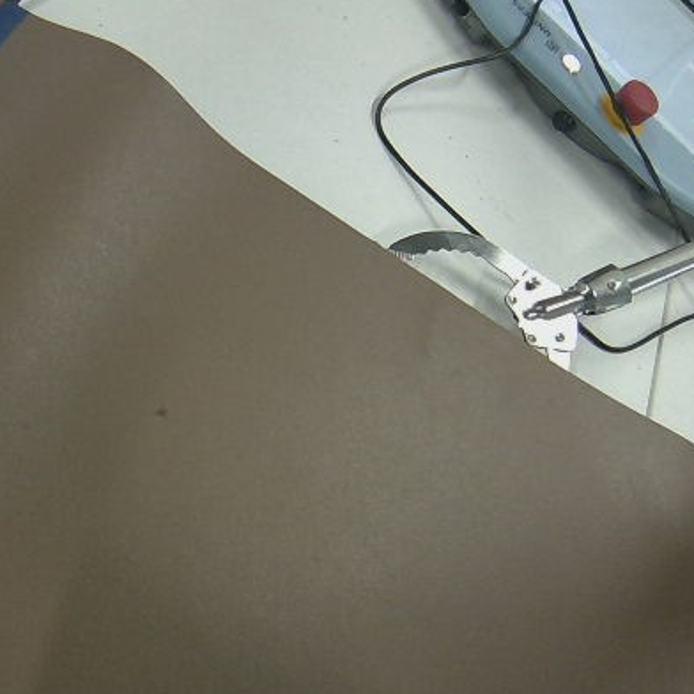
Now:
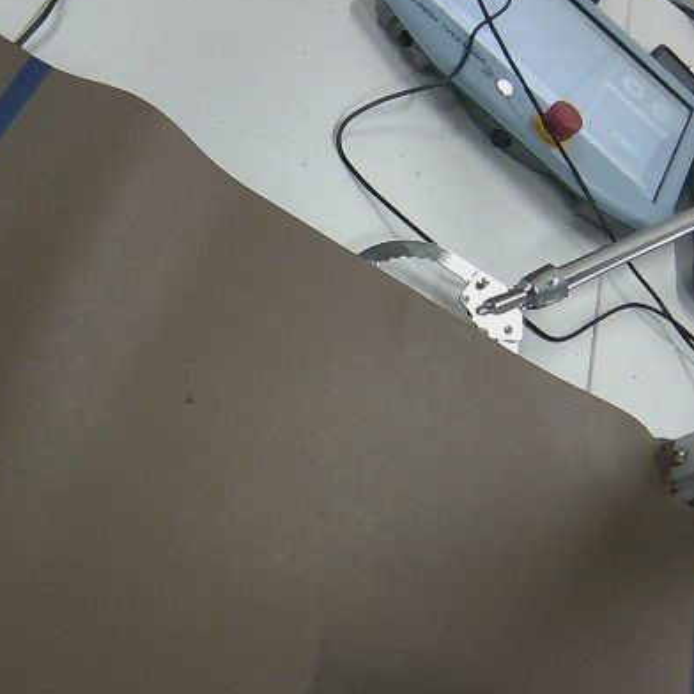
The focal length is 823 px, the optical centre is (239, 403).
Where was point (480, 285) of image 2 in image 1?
[530, 286]
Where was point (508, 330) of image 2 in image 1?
[560, 338]
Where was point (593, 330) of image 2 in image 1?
[659, 340]
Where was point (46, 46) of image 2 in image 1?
[49, 2]
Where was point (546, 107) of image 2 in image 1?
[617, 86]
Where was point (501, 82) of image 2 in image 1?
[568, 57]
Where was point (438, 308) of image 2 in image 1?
[474, 313]
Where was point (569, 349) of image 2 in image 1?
[629, 361]
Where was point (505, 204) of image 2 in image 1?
[565, 195]
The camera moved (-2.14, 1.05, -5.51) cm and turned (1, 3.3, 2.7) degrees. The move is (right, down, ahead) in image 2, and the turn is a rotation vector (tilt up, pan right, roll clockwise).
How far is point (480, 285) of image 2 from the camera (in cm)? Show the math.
In image 1: (530, 286)
Lens distortion: small
With the camera's turn undone = (530, 286) rotated by (-1, -3.3, -2.7) degrees = (472, 290)
Shift in x = 472 - 480 = -8 px, too small to triangulate
Depth by eye ≈ 55.4 cm
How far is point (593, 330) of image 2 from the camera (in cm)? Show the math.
In image 1: (659, 340)
Lens distortion: small
With the camera's turn undone = (659, 340) rotated by (-1, -3.3, -2.7) degrees = (597, 338)
Shift in y = 338 - 330 = 8 px, too small to triangulate
Depth by eye ≈ 62.0 cm
